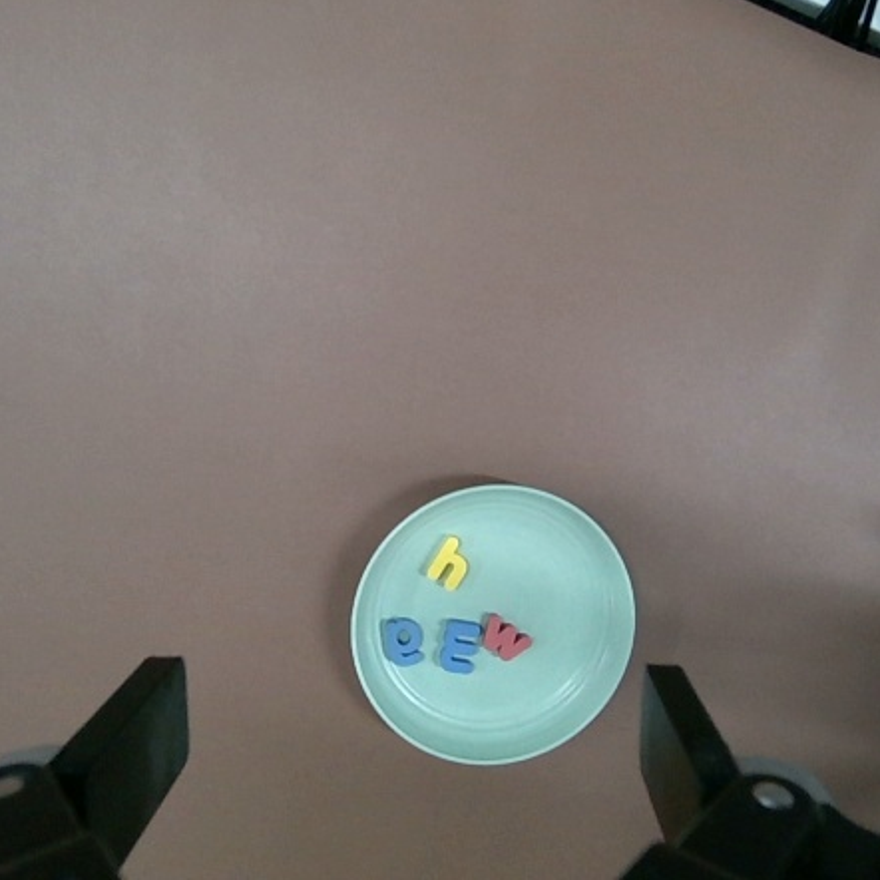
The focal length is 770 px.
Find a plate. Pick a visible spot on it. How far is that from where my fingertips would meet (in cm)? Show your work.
Where the fingertips would meet: pixel (415, 702), depth ~ 16.4 cm
Plate: pixel (494, 695), depth ~ 55.7 cm
Forward = object depth - fingertip depth = 55.7 - 16.4 = 39.3 cm
Right of the fingertips ~ 3.3 cm
Down from the fingertips ~ 14.4 cm
Straight-line distance = sqrt(forward**2 + right**2 + down**2) = sqrt(39.3**2 + 3.3**2 + 14.4**2) = 42.0 cm
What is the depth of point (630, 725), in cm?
58.1
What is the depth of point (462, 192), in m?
0.53
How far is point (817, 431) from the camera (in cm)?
58.4
